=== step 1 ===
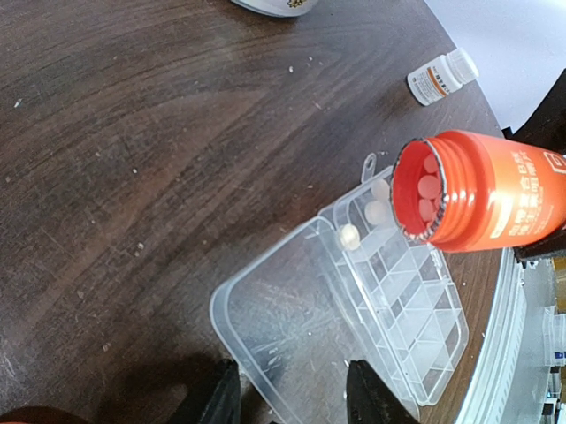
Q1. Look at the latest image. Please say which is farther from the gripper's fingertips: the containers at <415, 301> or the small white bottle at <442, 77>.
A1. the small white bottle

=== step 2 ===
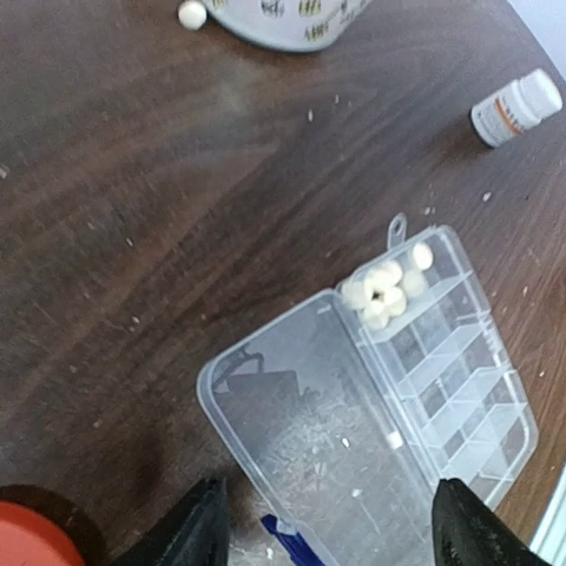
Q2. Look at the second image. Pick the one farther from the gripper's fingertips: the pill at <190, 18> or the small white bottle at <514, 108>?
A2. the small white bottle

